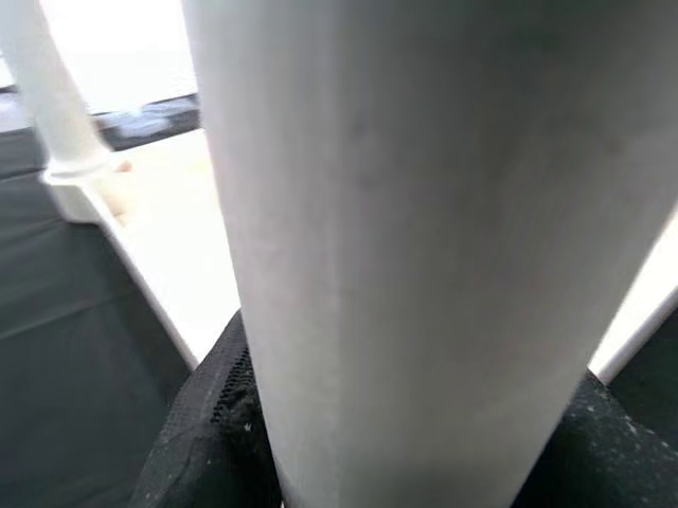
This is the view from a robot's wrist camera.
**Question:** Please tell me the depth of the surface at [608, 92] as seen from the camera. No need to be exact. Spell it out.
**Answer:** Thirty-seven millimetres

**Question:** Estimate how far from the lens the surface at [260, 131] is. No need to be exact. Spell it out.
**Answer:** Forty-two millimetres

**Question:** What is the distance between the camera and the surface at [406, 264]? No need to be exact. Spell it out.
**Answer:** Forty-five millimetres

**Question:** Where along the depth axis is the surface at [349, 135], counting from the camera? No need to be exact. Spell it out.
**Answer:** Thirty-nine millimetres

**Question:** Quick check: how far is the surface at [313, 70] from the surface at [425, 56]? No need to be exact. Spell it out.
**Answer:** Ten millimetres

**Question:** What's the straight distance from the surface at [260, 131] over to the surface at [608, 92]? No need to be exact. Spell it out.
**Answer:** Thirty-two millimetres

